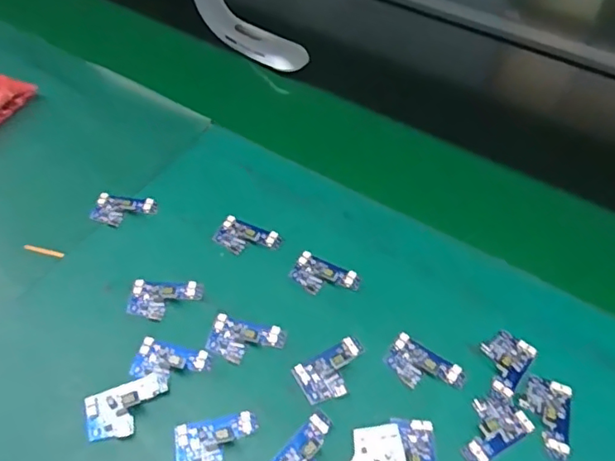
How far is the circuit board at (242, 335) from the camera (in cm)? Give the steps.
Opposite edges: (210, 330), (282, 347)
Physical span ~ 5.9 cm
Span in pixels = sqrt((282 - 210)**2 + (347 - 330)**2) = 74 px
Focal length ~ 560 px
Distance from the camera = focal length * physical span / span in pixels = 560 * 5.9 / 74 = 44.6 cm
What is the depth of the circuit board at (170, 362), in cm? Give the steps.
Opposite edges: (137, 350), (209, 369)
Physical span ~ 5.7 cm
Span in pixels = sqrt((209 - 137)**2 + (369 - 350)**2) = 74 px
Distance from the camera = focal length * physical span / span in pixels = 560 * 5.7 / 74 = 43.1 cm
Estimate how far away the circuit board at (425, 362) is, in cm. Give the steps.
Opposite edges: (391, 344), (461, 387)
Physical span ~ 6.4 cm
Span in pixels = sqrt((461 - 391)**2 + (387 - 344)**2) = 82 px
Distance from the camera = focal length * physical span / span in pixels = 560 * 6.4 / 82 = 43.7 cm
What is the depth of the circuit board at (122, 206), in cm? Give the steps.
Opposite edges: (95, 203), (156, 210)
Physical span ~ 6.0 cm
Span in pixels = sqrt((156 - 95)**2 + (210 - 203)**2) = 61 px
Distance from the camera = focal length * physical span / span in pixels = 560 * 6.0 / 61 = 55.1 cm
